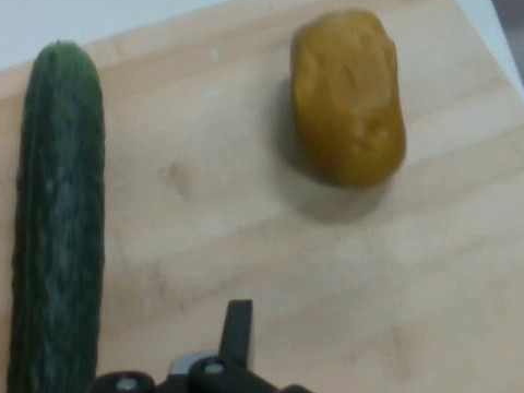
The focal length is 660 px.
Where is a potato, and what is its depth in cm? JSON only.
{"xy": [348, 97], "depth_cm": 30.8}
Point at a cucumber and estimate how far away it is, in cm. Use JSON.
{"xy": [58, 255], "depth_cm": 28.4}
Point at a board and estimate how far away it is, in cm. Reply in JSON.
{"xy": [266, 224], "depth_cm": 33.1}
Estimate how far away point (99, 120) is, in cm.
33.2
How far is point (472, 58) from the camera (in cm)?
37.8
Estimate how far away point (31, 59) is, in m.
0.381
